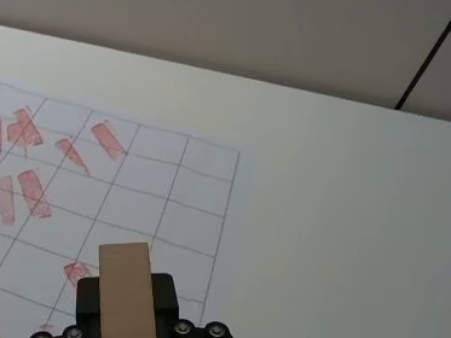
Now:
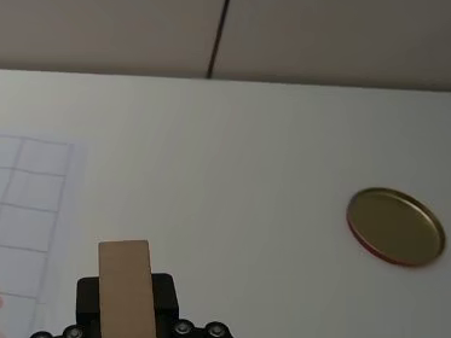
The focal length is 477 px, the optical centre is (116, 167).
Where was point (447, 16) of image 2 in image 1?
out of view
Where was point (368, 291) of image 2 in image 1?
out of view
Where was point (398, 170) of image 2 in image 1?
out of view
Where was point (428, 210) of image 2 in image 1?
out of view
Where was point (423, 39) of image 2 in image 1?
out of view
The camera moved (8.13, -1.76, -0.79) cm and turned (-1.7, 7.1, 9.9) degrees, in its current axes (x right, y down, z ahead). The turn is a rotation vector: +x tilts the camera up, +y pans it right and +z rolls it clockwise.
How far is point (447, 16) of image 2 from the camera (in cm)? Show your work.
In image 1: out of view, so can't triangulate
Depth ≈ 41.8 cm
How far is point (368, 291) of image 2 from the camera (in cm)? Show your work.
In image 1: out of view, so can't triangulate
Depth ≈ 32.7 cm
